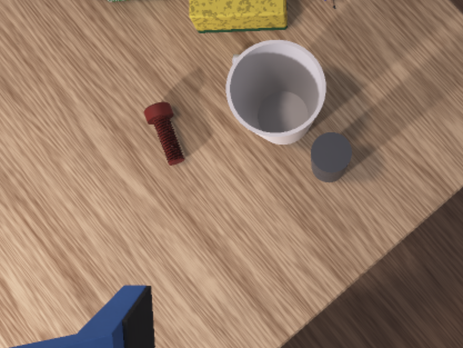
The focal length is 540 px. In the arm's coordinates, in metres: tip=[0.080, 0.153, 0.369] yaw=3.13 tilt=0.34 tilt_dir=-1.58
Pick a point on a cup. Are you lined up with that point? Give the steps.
Cup: at (277, 90)
Where the gripper would land: (313, 263)
Error right in the image ≈ -0.034 m
Error up in the image ≈ 0.158 m
Image right, in the arm's axes = (cos(yaw), sin(yaw)) = (cos(3.13), sin(3.13)) = (-1.000, 0.012)
Image up, in the arm's axes = (-sin(yaw), cos(yaw)) = (-0.012, -1.000)
Move = error right · image right + error up · image up = -0.034 · (-1.000, 0.012) + 0.158 · (-0.012, -1.000) = (0.032, -0.158) m
Target = tip + move = (0.080, 0.153) + (0.032, -0.158) = (0.112, -0.005) m
Length of the move = √(0.032² + (-0.158)²) = 0.161 m
Lined up (within 0.02 m)? 0.161 ≥ 0.02, so no
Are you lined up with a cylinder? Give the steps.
Cylinder: at (330, 157)
Where the gripper would land: (313, 263)
Error right in the image ≈ 0.013 m
Error up in the image ≈ 0.085 m
Image right, in the arm's axes = (cos(yaw), sin(yaw)) = (cos(3.13), sin(3.13)) = (-1.000, 0.012)
Image up, in the arm's axes = (-sin(yaw), cos(yaw)) = (-0.012, -1.000)
Move = error right · image right + error up · image up = 0.013 · (-1.000, 0.012) + 0.085 · (-0.012, -1.000) = (-0.014, -0.085) m
Target = tip + move = (0.080, 0.153) + (-0.014, -0.085) = (0.066, 0.068) m
Length of the move = √((-0.014)² + (-0.085)²) = 0.086 m
Lined up (within 0.02 m)? 0.086 ≥ 0.02, so no
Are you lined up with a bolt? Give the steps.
Bolt: at (164, 130)
Where the gripper would land: (313, 263)
Error right in the image ≈ -0.133 m
Error up in the image ≈ 0.118 m
Image right, in the arm's axes = (cos(yaw), sin(yaw)) = (cos(3.13), sin(3.13)) = (-1.000, 0.012)
Image up, in the arm's axes = (-sin(yaw), cos(yaw)) = (-0.012, -1.000)
Move = error right · image right + error up · image up = -0.133 · (-1.000, 0.012) + 0.118 · (-0.012, -1.000) = (0.132, -0.120) m
Target = tip + move = (0.080, 0.153) + (0.132, -0.120) = (0.212, 0.033) m
Length of the move = √(0.132² + (-0.120)²) = 0.178 m
Lined up (within 0.02 m)? 0.178 ≥ 0.02, so no
